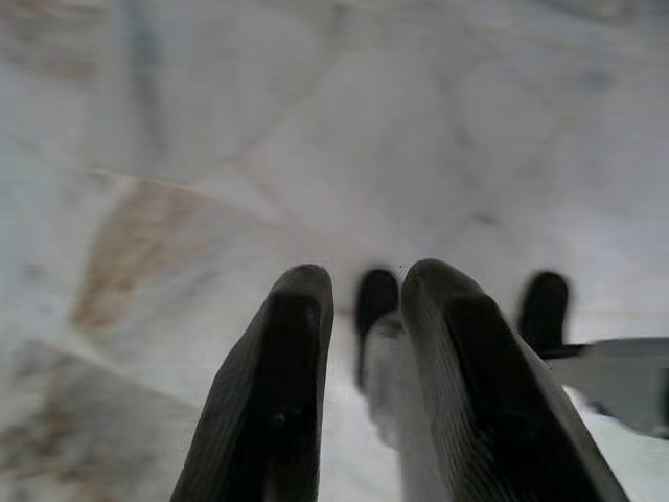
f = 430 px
**Question:** Determine whether the spot at pixel 31,60 is positioned farther from the camera than the spot at pixel 305,237.
(A) Yes (B) No
**Answer:** A

**Question:** Can you tell how far the spot at pixel 6,188 is from the camera?
(A) 75.2 cm (B) 152.9 cm (C) 632.3 cm (D) 311.0 cm
**Answer:** A

**Question:** What depth would a depth sensor at the camera report for the spot at pixel 241,222?
(A) 66.3 cm (B) 43.3 cm
**Answer:** A

**Question:** What distance is the spot at pixel 617,335 from the camera at?
(A) 31.4 cm (B) 65.0 cm
**Answer:** B

**Question:** Range to the spot at pixel 236,161?
(A) 66.4 cm (B) 159.1 cm (C) 42.9 cm (D) 102.8 cm
**Answer:** A

**Question:** depth of the spot at pixel 232,16
(A) 71.5 cm (B) 146.2 cm
**Answer:** A

**Question:** Give an estimate of the distance between the spot at pixel 241,222 and the spot at pixel 305,237.
(A) 4.9 cm (B) 10.3 cm (C) 21.7 cm (D) 46.0 cm
**Answer:** B

